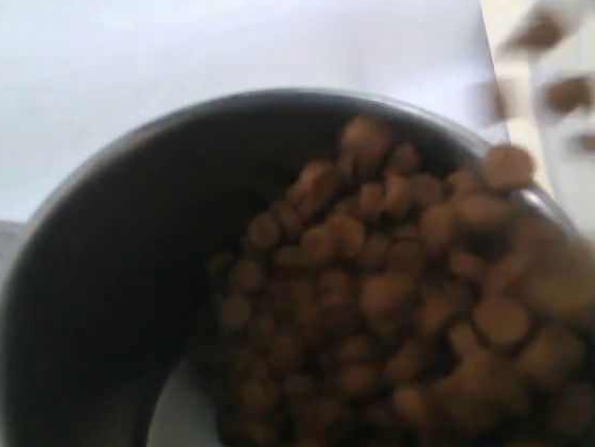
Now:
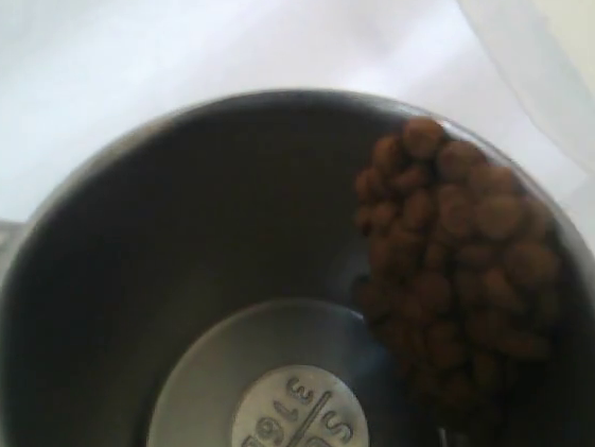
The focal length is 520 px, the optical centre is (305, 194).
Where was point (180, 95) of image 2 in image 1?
[158, 61]
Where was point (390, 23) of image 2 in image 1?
[380, 80]
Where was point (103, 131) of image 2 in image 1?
[61, 63]
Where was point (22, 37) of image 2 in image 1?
out of view
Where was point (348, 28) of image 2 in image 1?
[341, 67]
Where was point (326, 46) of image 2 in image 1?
[315, 74]
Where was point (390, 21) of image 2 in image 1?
[381, 78]
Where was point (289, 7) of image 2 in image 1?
[295, 24]
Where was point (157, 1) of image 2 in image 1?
out of view
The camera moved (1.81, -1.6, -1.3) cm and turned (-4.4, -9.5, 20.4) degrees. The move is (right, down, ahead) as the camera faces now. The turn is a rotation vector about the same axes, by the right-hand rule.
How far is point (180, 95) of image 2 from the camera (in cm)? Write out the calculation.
Match in image 1: (158, 61)
Lens distortion: small
With the camera's turn undone = (158, 61) rotated by (4.4, 9.5, -20.4) degrees = (201, 68)
Shift in y = 68 - 95 = -27 px
Pixels from centre = 68 - 194 = -126 px
Depth = (focal length × move down - pixels from centre × move ahead) / shift = (520 × (-1.6) - (-126) × (-1.3)) / (-27) = (-832 - 163.8) / (-27) = -995.8 / (-27) = 36.9 cm
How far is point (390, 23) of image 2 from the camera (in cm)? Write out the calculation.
Match in image 1: (380, 80)
Lens distortion: small
With the camera's turn undone = (380, 80) rotated by (4.4, 9.5, -20.4) degrees = (417, -2)
Shift in x = 417 - 390 = 27 px
Pixels from centre = 417 - 305 = 112 px
Depth = (focal length × move right - pixels from centre × move ahead) / shift = (520 × 1.81 - 112 × (-1.3)) / 27 = (941.2 - (-145.6)) / 27 = 1086.8 / 27 = 40.3 cm
